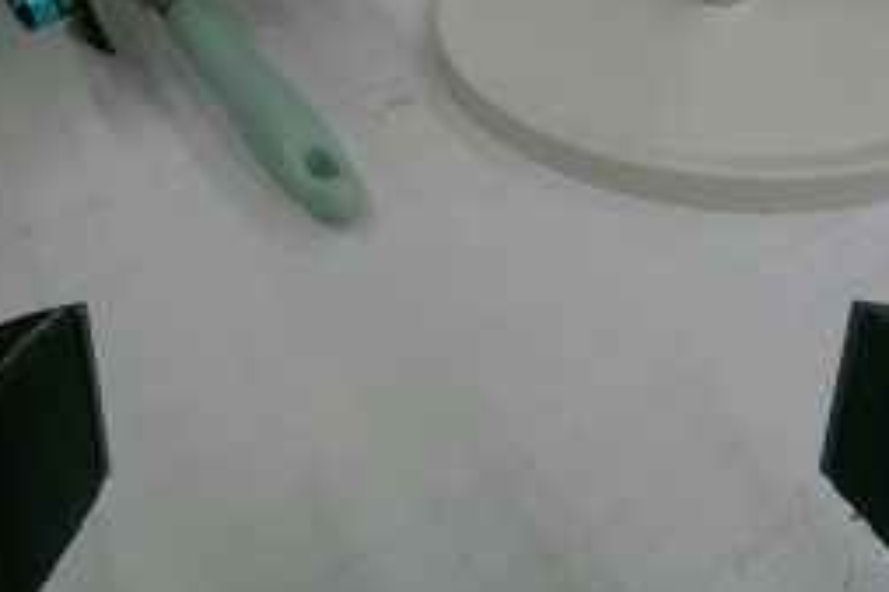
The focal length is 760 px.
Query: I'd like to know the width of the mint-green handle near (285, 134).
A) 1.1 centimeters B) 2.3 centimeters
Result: B)
